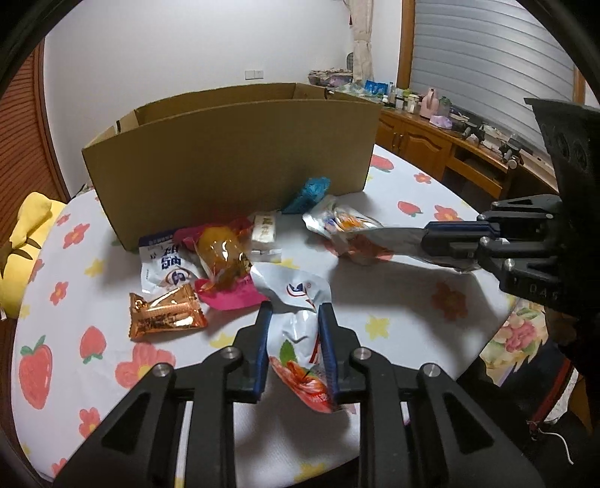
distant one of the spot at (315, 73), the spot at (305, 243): spot at (315, 73)
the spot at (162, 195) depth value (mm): 176
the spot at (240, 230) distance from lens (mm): 203
